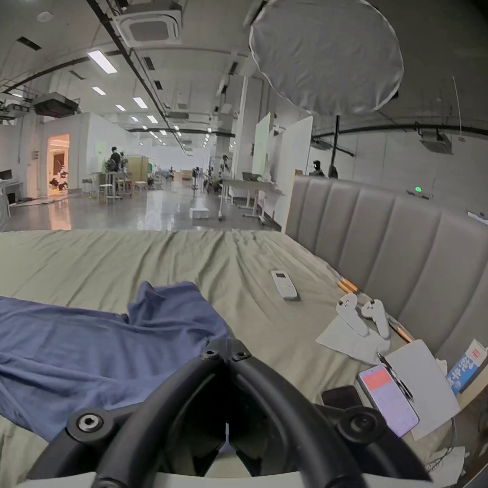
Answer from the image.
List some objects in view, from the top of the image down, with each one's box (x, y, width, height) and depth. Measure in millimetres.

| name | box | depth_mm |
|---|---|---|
| white remote control | [271, 270, 27, 30] | 547 |
| white game controller | [336, 293, 33, 44] | 450 |
| white game controller | [361, 300, 29, 40] | 430 |
| white paper sheet | [316, 316, 74, 49] | 379 |
| black smartphone | [321, 386, 42, 23] | 239 |

